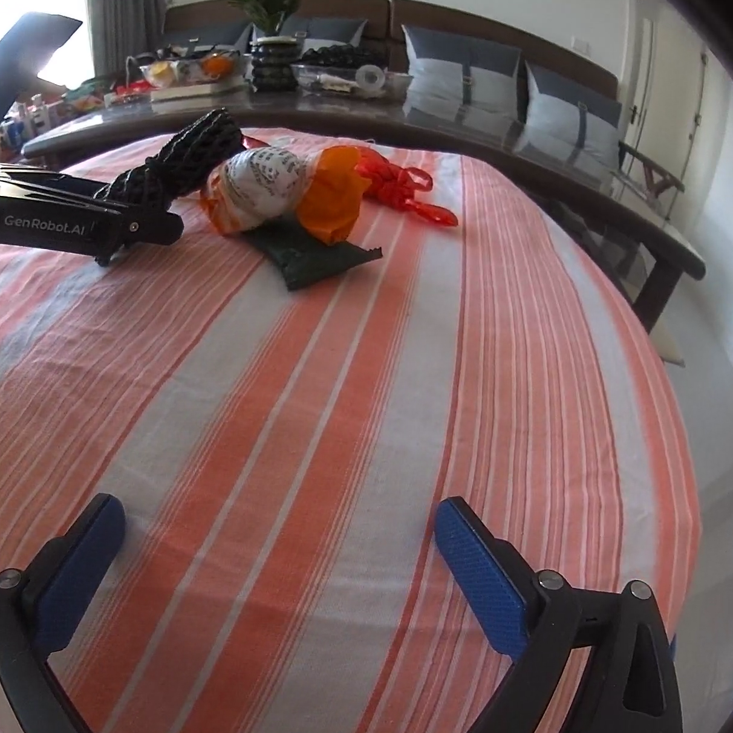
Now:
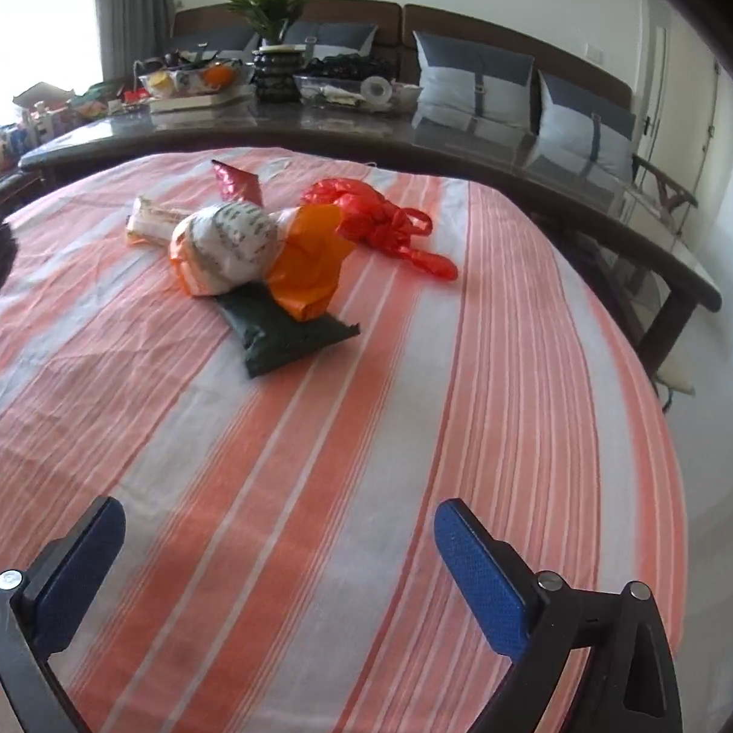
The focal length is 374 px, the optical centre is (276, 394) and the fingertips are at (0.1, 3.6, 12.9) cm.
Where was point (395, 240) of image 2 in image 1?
[401, 194]
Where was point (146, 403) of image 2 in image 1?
[193, 313]
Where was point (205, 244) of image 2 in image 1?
[241, 183]
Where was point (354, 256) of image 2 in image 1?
[366, 208]
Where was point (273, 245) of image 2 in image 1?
[302, 181]
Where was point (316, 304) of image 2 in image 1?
[342, 229]
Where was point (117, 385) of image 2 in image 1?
[161, 303]
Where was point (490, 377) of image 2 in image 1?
[495, 297]
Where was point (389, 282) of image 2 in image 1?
[399, 228]
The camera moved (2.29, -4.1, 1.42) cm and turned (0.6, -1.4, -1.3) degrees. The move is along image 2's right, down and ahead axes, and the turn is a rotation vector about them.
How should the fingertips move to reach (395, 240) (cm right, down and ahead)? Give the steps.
Match in image 1: (401, 194)
Lens distortion: too large to triangulate
Depth by eye ≈ 21.9 cm
Right of the camera ≈ 7.7 cm
Down from the camera ≈ -10.0 cm
From the fingertips = (right, down, depth) - fingertips = (7.7, -10.0, 21.9) - (0.1, 3.6, 12.9) = (7.6, -13.6, 9.0) cm
Would the fingertips close on that exact spot? no
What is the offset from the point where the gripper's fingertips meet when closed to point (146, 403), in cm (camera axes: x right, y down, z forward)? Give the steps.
Match in image 1: (193, 313)
Lens distortion: small
With the camera's turn undone = (193, 313) rotated by (-0.6, 1.4, 1.3) degrees = (205, 316)
Disparity in y = 316 - 403 = -87 px
Pixels from centre = 316 - 394 = -78 px
Depth = (focal length · move down - pixels from centre · move ahead) / disparity = (374 · (-4.1) - (-78) · 1.42) / (-87) = (-1533.4 - (-110.76)) / (-87) = -1422.64 / (-87) = 16.4 cm
Right of the camera ≈ -5.9 cm
Down from the camera ≈ 0.4 cm
From the fingertips = (right, down, depth) - fingertips = (-5.9, 0.4, 16.4) - (0.1, 3.6, 12.9) = (-6.0, -3.2, 3.5) cm
Would the fingertips close on that exact spot? no
